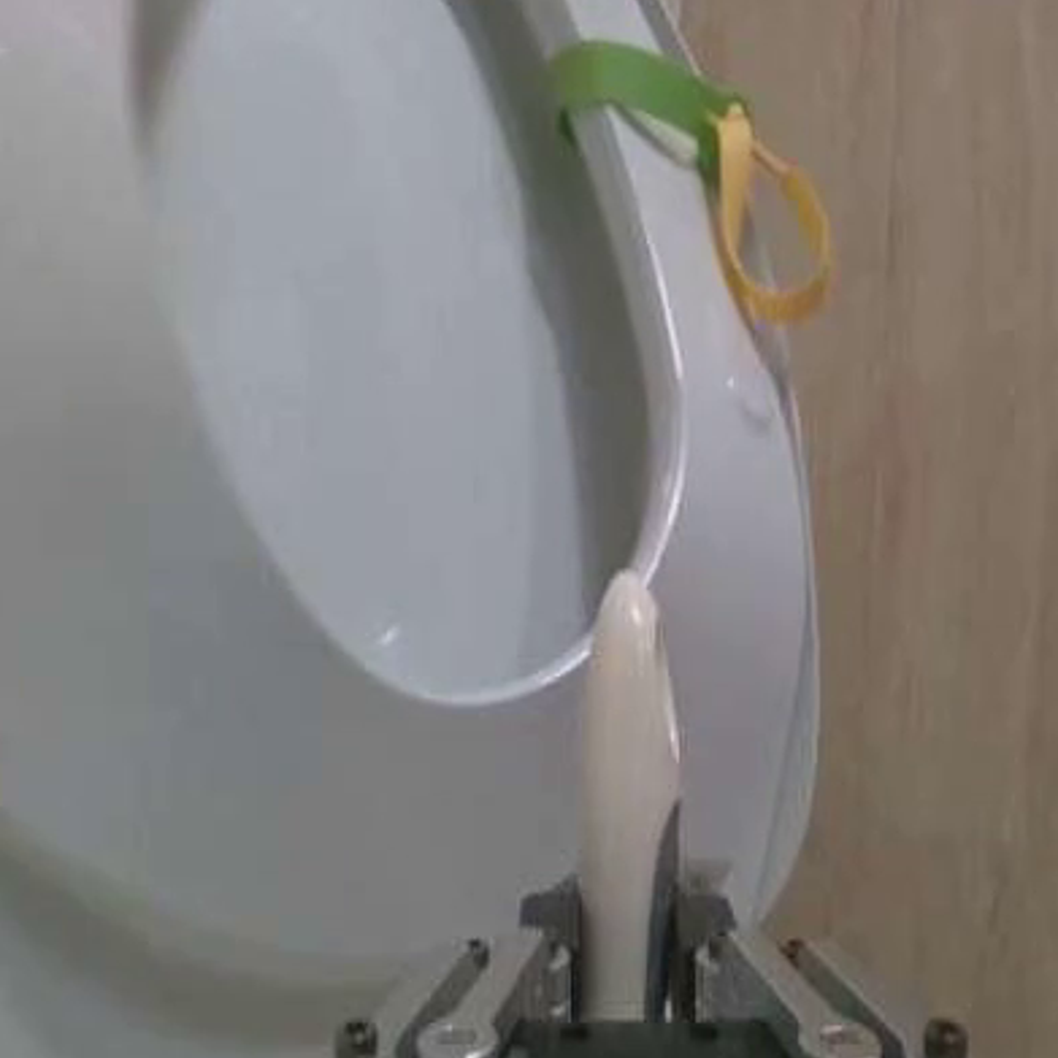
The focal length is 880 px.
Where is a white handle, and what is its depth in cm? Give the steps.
Pixel: (629, 740)
Endpoints: (584, 795), (681, 796)
Apparent span = √((681 - 584)² + (796 - 795)²) = 97 px
Actual span ≈ 2.1 cm
Depth = focal length × actual span / apparent span = 880 × 2.1 / 97 = 19.1 cm
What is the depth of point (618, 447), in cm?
37.3
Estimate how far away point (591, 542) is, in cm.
37.8
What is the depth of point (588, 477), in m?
0.38
